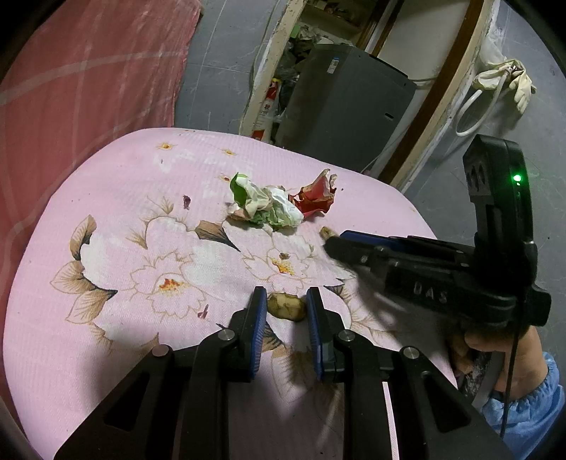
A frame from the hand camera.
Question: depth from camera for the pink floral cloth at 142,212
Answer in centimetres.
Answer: Maybe 11.9 cm.

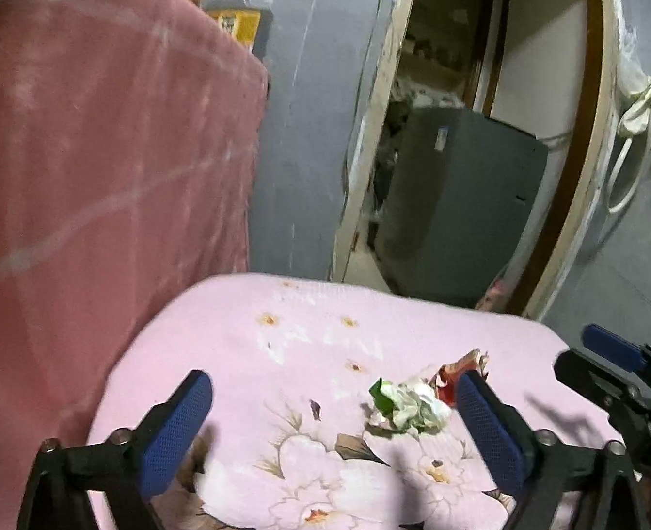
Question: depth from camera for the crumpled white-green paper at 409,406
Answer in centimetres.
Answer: Maybe 15.3 cm.

